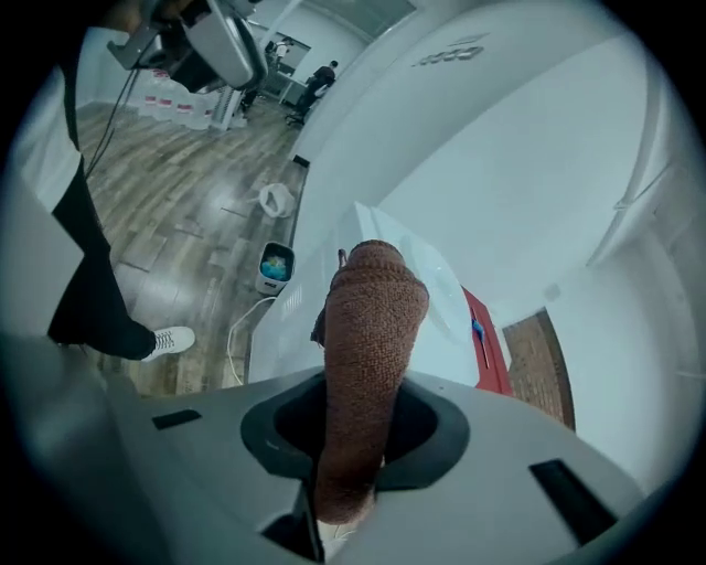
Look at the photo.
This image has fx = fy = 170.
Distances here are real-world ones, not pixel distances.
Quick check: how far is the spot at pixel (415, 330) from the spot at pixel (242, 305)? Answer: ~94.4 centimetres
The spot at pixel (455, 332) is how far from the camera? Answer: ~18.7 centimetres
What distance separates the spot at pixel (221, 236) from the camera? Answer: ~83.4 centimetres
Find the distance between the spot at pixel (244, 277) and the camera. Answer: ~84.3 centimetres
Depth of the spot at pixel (436, 217) from the viewer? Answer: ~46.1 centimetres
Could you check if the spot at pixel (415, 330) is closer to the camera than 4.3 centimetres? Yes or no? Answer: no
